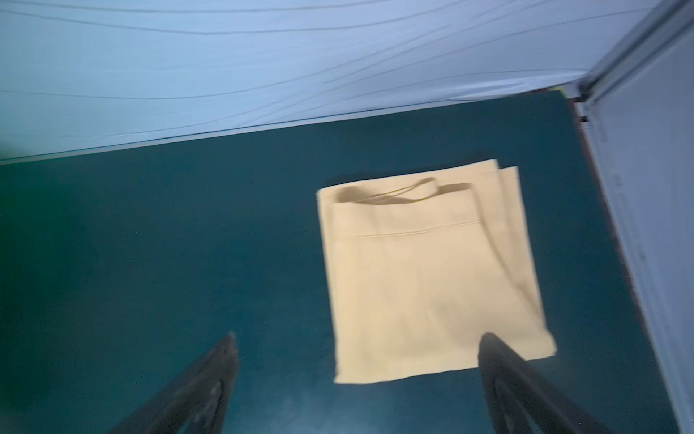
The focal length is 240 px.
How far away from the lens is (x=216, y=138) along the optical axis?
1.236 ft

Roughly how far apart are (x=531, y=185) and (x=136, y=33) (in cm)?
47.1

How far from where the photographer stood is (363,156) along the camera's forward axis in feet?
1.132

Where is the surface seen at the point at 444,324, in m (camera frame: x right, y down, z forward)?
(0.096, 0.114, 0.263)

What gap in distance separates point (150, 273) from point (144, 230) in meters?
0.061

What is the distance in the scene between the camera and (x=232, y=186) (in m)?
0.355

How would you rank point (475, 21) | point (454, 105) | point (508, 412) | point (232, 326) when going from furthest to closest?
point (454, 105) → point (232, 326) → point (475, 21) → point (508, 412)

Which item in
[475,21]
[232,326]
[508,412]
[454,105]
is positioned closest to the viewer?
[508,412]

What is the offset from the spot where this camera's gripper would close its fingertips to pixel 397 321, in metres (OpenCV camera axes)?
(0.048, 0.067, 0.181)

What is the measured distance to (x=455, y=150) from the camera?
0.334 metres

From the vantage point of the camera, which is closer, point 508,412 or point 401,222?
point 508,412

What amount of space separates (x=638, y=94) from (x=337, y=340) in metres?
0.450

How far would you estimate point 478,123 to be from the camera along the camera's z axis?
33.9 centimetres

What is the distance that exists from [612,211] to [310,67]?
0.404 meters

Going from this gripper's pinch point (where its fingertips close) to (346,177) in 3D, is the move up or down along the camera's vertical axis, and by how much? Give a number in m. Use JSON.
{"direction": "up", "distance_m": 0.095}

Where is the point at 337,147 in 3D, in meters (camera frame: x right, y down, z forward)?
(-0.026, -0.086, 0.352)

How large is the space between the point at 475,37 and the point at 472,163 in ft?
0.425

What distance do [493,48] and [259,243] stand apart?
1.184 feet

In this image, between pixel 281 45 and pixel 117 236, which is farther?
pixel 117 236

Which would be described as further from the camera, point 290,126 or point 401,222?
point 290,126

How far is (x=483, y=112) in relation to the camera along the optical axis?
0.342 m

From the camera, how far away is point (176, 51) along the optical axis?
264 mm

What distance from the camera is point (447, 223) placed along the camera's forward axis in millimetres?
289

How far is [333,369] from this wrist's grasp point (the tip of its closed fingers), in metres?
0.231

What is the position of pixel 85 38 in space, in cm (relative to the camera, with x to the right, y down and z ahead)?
(-26.8, -15.9, 24.1)

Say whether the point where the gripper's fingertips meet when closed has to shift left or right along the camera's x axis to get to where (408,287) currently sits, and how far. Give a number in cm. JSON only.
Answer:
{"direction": "right", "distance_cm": 6.3}

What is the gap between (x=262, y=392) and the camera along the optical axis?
28.9 cm
